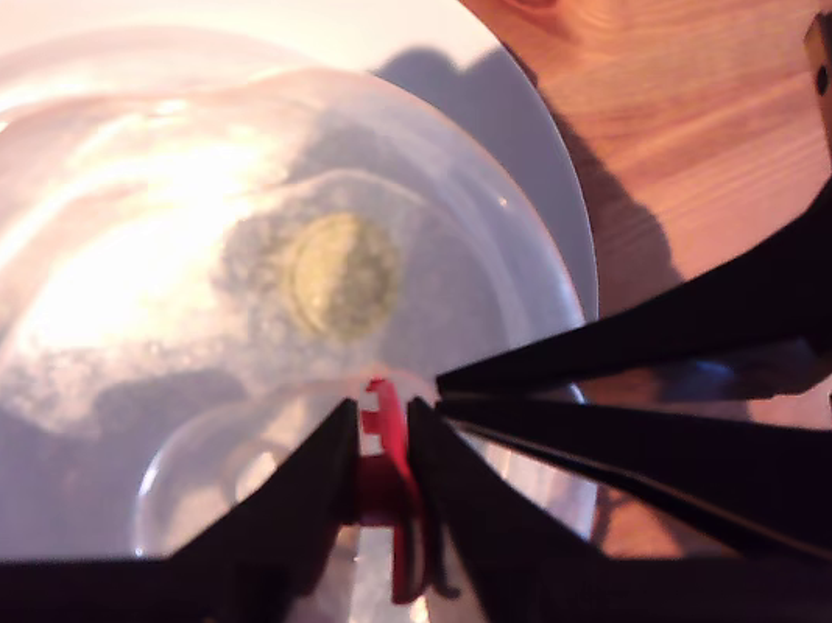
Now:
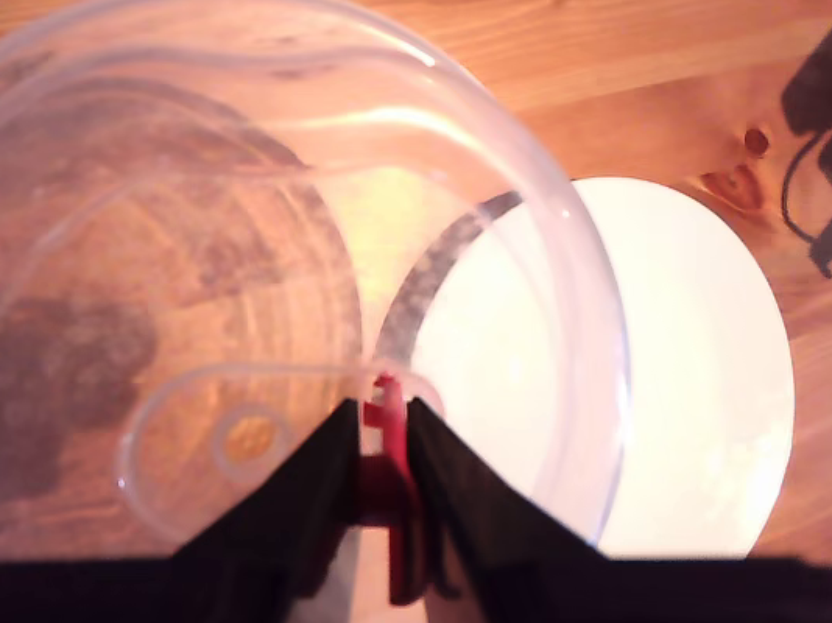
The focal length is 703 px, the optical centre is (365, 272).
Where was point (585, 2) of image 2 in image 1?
out of view
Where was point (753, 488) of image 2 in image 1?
hidden
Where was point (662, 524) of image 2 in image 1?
hidden
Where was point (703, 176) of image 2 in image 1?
out of view
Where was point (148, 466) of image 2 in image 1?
out of view
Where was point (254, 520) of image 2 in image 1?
on the gripper
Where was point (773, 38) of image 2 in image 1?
out of view
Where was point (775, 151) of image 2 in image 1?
out of view
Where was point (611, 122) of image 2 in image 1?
out of view
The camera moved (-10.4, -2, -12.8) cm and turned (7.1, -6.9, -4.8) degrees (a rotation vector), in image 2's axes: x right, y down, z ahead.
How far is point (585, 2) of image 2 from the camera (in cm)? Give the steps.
Match in image 1: out of view, so can't triangulate
Depth ≈ 32.3 cm
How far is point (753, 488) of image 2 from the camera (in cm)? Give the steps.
Match in image 1: hidden, so can't triangulate
Depth ≈ 33.9 cm
